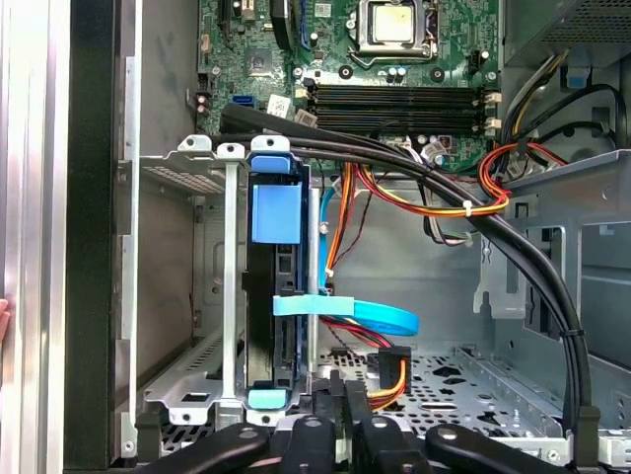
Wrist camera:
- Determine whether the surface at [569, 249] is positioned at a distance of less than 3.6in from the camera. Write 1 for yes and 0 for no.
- 0
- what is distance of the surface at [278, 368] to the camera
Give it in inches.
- Looks like 7.1in.
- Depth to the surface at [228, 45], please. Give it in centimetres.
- The camera is 30.8cm from the surface at [228, 45].
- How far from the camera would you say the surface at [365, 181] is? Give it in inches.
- The camera is 10.1in from the surface at [365, 181].
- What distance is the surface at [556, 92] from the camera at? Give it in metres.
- It's 0.325m away.
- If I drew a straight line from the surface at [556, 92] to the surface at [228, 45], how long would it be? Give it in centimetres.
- Looks like 27.5cm.
